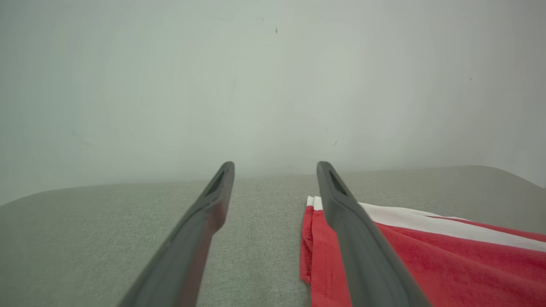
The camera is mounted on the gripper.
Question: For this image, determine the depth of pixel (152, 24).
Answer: 349 millimetres

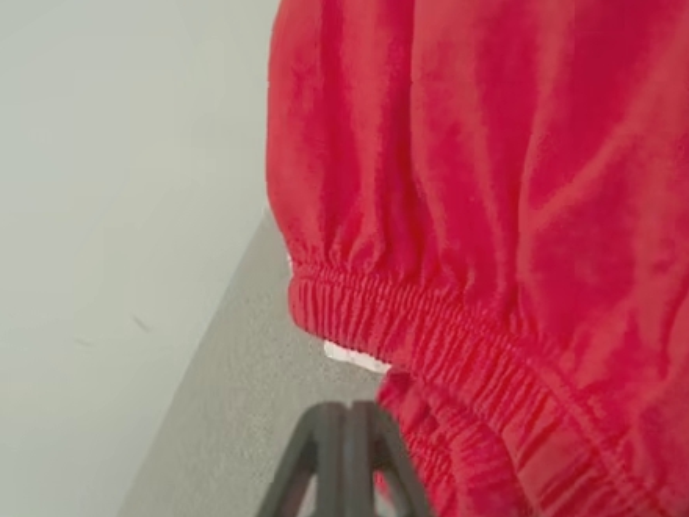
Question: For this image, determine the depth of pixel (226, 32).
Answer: 547 millimetres

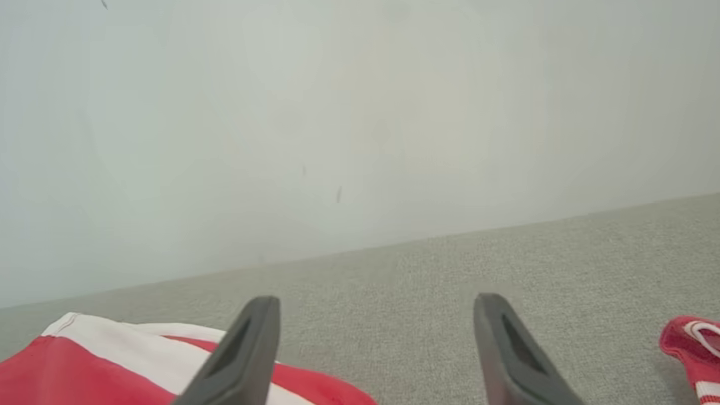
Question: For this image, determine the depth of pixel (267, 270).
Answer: 410 millimetres

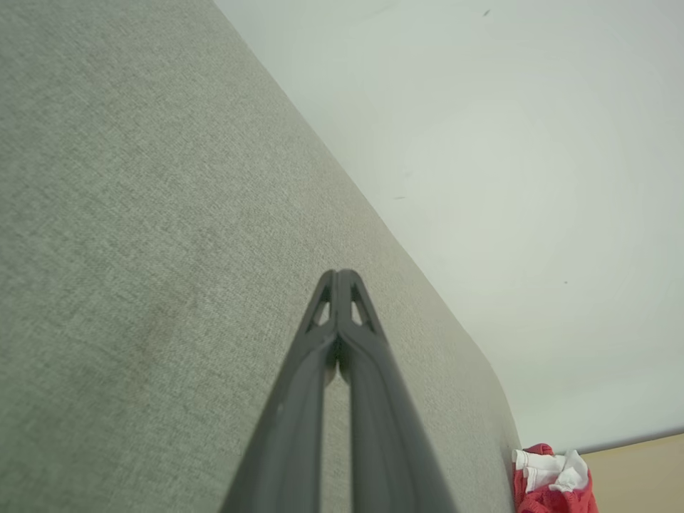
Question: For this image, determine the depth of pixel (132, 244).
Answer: 137 millimetres

